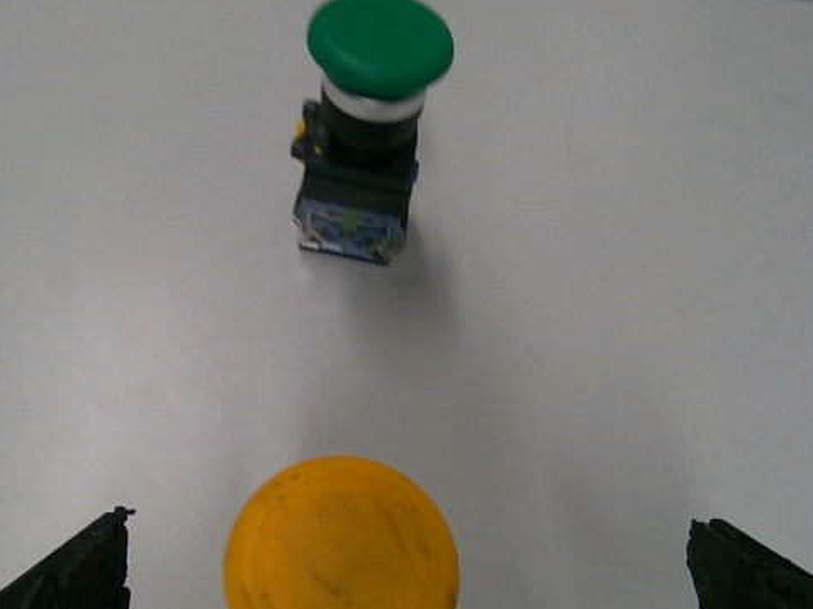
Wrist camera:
(1) Does the TCP fall short of the green button after 50 millimetres along its heading? Return a boolean.
Solution: true
(2) Which way in the onboard image, up or down, gets the tool pointing at the green button?
Solution: up
